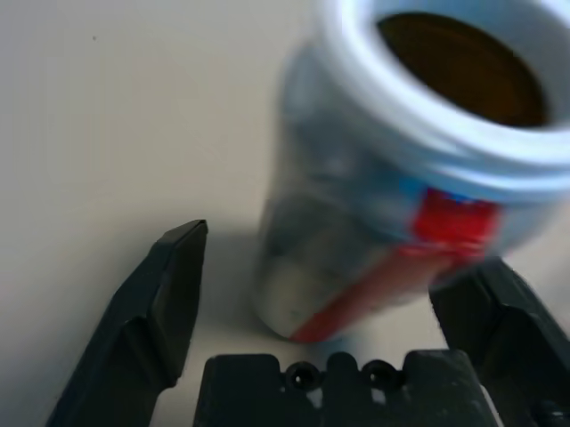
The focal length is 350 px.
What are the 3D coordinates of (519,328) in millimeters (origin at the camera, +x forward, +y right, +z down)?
(72, 48, 24)

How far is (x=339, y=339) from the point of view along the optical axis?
0.143 m

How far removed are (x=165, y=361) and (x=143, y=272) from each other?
0.072ft

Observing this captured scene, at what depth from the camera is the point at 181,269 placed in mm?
94

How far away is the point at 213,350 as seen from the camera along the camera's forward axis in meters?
0.140

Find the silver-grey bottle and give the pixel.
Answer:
(374, 204)

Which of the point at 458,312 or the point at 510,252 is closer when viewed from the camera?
the point at 458,312

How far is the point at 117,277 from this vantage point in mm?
154

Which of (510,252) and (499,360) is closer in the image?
(499,360)

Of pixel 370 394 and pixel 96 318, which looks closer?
pixel 370 394

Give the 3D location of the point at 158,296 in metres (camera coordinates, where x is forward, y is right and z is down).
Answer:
(0.079, -0.029, 0.018)

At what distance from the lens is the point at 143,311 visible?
0.075m

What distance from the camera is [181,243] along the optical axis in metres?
0.098

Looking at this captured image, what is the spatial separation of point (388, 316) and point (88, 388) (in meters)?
0.119

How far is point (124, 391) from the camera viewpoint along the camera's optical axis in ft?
0.232

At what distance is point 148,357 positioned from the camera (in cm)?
7.9

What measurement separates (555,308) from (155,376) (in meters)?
0.164

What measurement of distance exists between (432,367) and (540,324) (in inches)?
1.03
